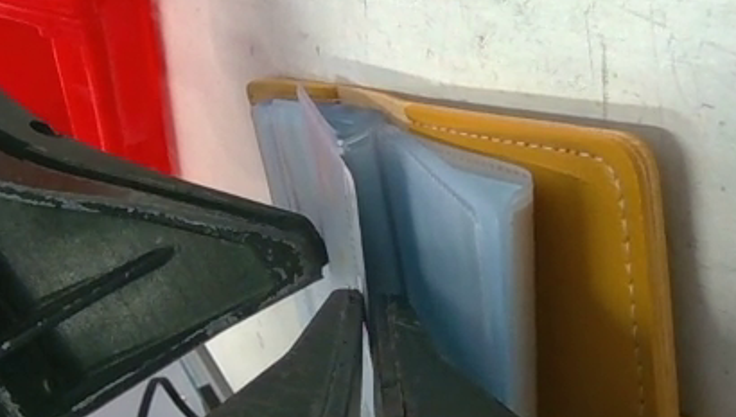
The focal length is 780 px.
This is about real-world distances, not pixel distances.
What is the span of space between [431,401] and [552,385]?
4.2cm

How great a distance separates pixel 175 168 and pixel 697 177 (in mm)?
376

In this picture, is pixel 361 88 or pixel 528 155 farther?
pixel 361 88

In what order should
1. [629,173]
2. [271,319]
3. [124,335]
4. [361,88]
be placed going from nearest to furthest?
[629,173] → [361,88] → [124,335] → [271,319]

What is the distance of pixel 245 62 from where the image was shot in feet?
0.818

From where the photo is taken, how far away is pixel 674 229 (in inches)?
3.87

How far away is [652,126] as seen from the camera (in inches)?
3.79

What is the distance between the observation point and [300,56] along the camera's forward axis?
0.202 meters

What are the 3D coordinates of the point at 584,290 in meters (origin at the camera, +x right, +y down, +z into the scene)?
(0.031, 0.012, 0.110)

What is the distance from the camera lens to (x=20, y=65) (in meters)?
0.459

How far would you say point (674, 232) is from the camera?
0.324 feet

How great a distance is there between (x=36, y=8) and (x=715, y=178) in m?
0.305

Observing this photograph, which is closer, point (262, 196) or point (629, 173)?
point (629, 173)

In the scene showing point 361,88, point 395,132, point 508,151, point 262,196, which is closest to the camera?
point 508,151

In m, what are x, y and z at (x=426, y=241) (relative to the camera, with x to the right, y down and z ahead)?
(0.010, 0.006, 0.136)

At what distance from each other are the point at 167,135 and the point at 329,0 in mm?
272

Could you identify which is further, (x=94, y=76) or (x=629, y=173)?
(x=94, y=76)

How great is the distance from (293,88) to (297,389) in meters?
0.109

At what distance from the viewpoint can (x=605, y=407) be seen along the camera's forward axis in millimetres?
112

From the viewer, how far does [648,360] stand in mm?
101

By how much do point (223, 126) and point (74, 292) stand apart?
0.422 feet

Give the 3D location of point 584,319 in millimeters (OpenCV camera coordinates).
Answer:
(31, 16, 111)

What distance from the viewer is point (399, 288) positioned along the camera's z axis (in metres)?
0.151
